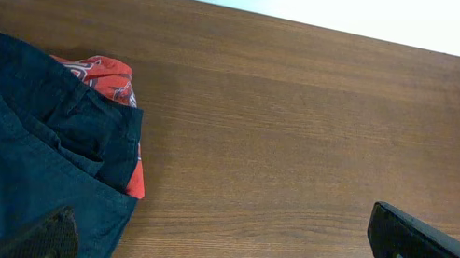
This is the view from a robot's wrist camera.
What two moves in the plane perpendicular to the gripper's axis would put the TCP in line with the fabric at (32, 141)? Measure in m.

It's 0.197 meters to the left and 0.089 meters down.

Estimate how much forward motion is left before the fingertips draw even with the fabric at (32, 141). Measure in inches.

Roughly 7.6 inches ahead of the tips.

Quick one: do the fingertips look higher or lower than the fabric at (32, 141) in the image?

The fingertips are lower in the image.

